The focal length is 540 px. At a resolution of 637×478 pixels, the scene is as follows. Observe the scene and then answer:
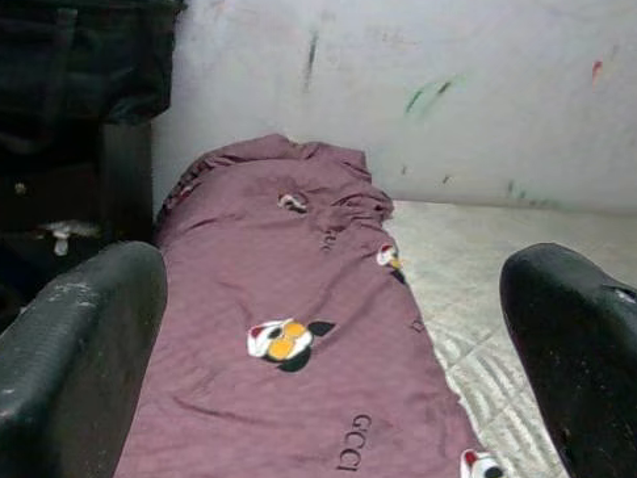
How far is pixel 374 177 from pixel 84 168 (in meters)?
0.732

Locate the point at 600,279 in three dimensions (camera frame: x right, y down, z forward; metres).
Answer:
(0.042, 0.006, 0.080)

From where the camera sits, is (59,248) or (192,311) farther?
(59,248)

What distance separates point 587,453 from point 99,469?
6.8cm

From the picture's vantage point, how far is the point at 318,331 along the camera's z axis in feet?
2.599

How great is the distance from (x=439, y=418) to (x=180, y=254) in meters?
0.542

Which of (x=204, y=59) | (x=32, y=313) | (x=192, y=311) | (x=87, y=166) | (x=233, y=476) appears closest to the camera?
(x=32, y=313)

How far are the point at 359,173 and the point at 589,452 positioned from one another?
1.253 m

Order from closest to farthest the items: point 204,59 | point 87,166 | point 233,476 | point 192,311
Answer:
point 233,476 → point 192,311 → point 87,166 → point 204,59

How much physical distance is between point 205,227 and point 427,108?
0.670 m

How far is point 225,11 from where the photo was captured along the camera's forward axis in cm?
123.4

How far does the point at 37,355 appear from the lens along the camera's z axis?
0.060 m

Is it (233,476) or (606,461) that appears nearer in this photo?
(606,461)

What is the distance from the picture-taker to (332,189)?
1.224m

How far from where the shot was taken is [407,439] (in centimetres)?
61.6

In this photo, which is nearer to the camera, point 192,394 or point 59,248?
point 192,394

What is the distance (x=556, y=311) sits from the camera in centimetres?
8.3

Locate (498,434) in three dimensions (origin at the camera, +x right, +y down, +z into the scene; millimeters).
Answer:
(223, 243, 670)

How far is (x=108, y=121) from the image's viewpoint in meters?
0.939

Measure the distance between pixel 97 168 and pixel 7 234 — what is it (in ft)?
0.772

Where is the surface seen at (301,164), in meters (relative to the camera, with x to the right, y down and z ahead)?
(-0.043, -0.179, 1.277)

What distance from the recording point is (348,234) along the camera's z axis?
109.3 cm

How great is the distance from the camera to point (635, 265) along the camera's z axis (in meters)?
1.182
